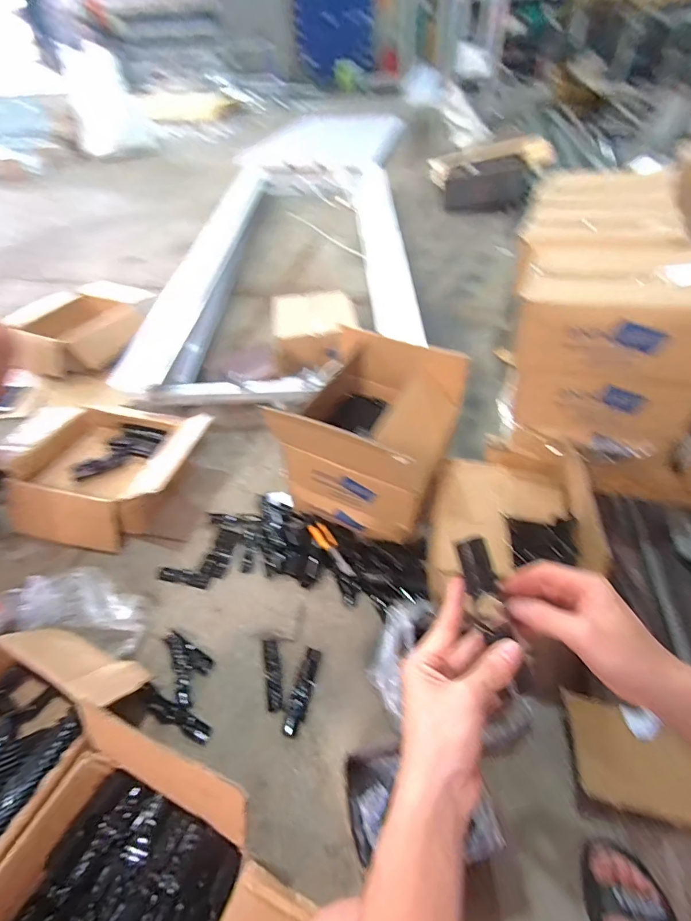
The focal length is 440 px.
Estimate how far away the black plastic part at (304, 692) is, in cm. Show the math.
Endpoints: (315, 649), (288, 738)
Real span: about 17.4 cm
Span in the image = sqrt((315 - 288)^2 + (738 - 649)^2) = 93 px
Depth = focal length * real span / span in the image = 440 * 17.4 / 93 = 82.3 cm
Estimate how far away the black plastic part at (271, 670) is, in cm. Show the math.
Endpoints: (270, 637), (276, 713)
Real span: about 14.7 cm
Span in the image = sqrt((276 - 270)^2 + (713 - 637)^2) = 76 px
Depth = focal length * real span / span in the image = 440 * 14.7 / 76 = 85.1 cm
